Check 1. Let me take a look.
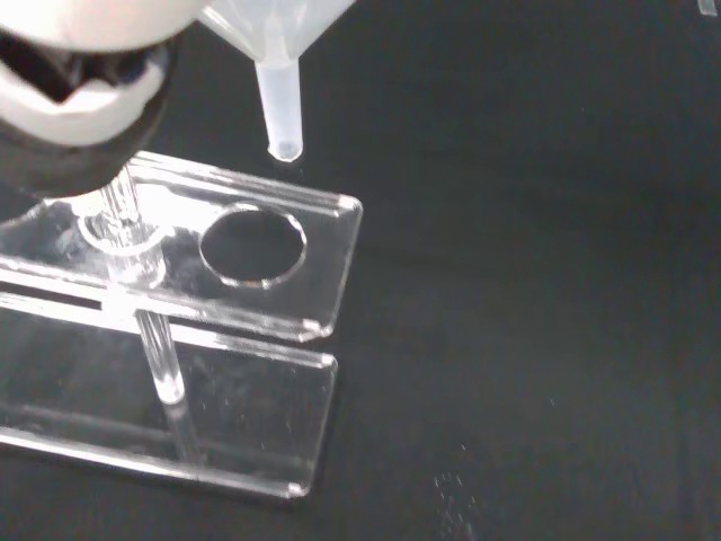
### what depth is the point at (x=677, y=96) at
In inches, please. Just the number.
26.7

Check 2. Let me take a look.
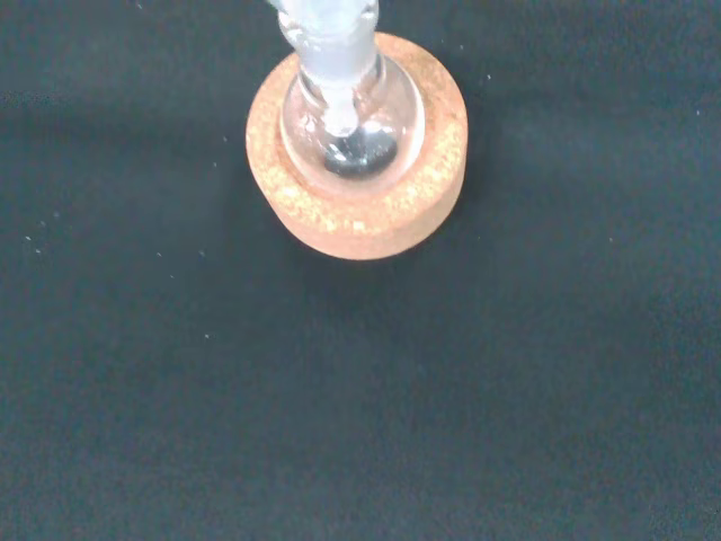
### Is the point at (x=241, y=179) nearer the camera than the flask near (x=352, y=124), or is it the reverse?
flask near (x=352, y=124)

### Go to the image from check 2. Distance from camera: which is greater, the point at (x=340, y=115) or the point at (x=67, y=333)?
point at (x=67, y=333)

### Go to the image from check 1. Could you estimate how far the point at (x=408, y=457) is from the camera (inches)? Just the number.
17.2

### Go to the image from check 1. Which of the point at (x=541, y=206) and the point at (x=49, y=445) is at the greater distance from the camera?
point at (x=541, y=206)

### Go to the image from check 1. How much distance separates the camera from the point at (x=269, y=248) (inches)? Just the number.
20.5

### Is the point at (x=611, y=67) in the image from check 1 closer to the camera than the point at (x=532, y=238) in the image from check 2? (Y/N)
N

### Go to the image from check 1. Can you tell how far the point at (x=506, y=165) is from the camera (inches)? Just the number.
23.6

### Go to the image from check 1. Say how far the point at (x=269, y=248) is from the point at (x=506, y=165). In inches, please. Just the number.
8.8

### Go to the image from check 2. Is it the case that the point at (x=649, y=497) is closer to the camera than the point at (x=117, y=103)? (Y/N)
Y

